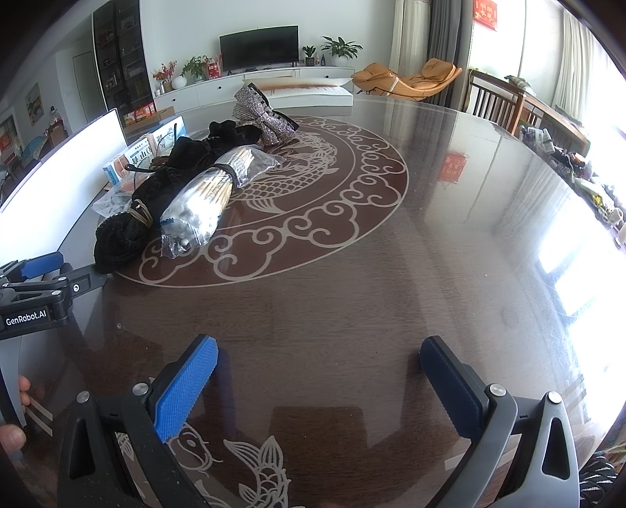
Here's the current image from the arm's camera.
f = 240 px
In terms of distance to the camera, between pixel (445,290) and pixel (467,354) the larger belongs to pixel (445,290).
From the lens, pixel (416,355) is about twelve centimetres away.
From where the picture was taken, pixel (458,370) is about eight centimetres away.
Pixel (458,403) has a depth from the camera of seven centimetres.
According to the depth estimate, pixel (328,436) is nine centimetres from the camera.
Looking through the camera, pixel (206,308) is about thirteen centimetres away.
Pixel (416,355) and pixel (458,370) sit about four centimetres from each other.
